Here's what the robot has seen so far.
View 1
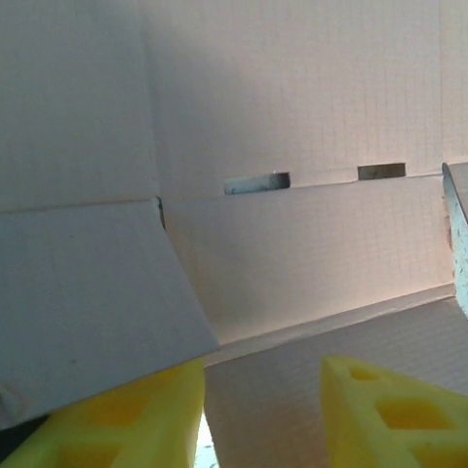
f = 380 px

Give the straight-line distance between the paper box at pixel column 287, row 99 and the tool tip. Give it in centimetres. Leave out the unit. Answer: 7.8
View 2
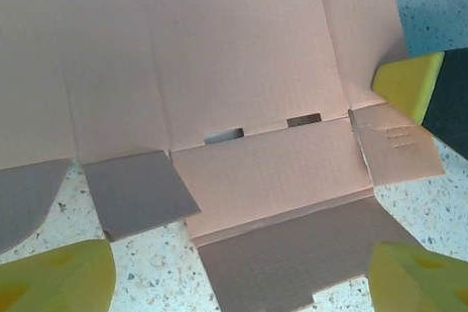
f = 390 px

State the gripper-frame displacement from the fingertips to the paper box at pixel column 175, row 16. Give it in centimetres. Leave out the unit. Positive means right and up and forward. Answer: [-3.3, 2.9, 12.7]
